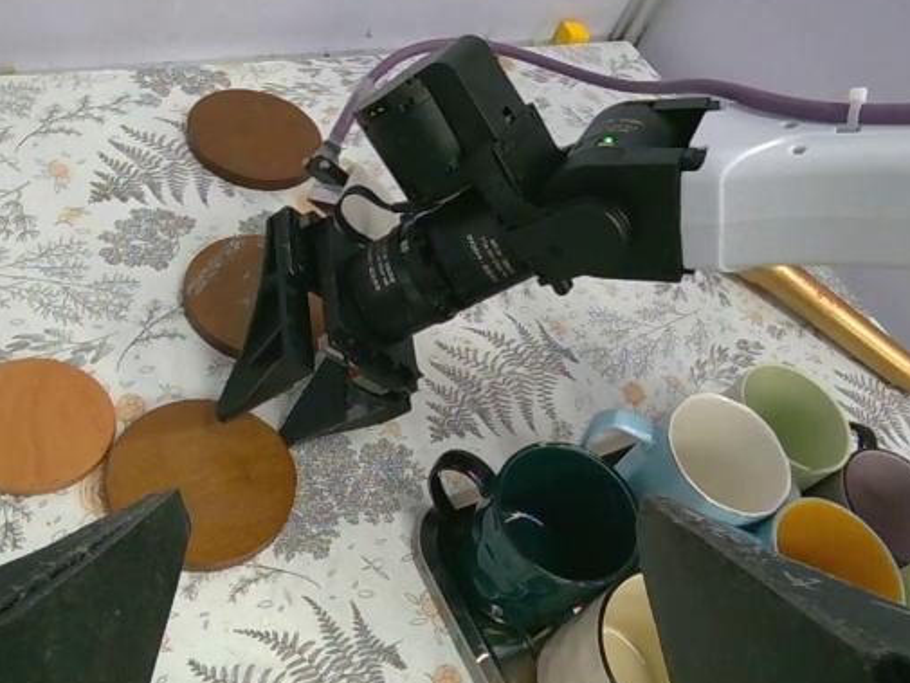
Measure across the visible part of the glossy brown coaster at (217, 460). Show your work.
Actual span: about 10.8 cm
Edges: (132, 426), (277, 533)
Apparent span = sqrt((277 - 132)^2 + (533 - 426)^2) = 180 px
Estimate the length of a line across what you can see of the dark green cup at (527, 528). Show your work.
Actual span: about 11.0 cm
Edges: (454, 553), (631, 493)
Apparent span = sqrt((631 - 454)^2 + (553 - 493)^2) = 187 px
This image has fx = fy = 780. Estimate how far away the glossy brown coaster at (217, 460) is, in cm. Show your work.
Distance from the camera = focal length * actual span / apparent span = 780 * 10.8 / 180 = 46.8 cm
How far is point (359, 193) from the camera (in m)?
0.46
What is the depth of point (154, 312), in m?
0.52
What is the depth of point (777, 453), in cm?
46.4
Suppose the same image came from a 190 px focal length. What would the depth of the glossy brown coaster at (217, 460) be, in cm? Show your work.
Distance from the camera = focal length * actual span / apparent span = 190 * 10.8 / 180 = 11.4 cm
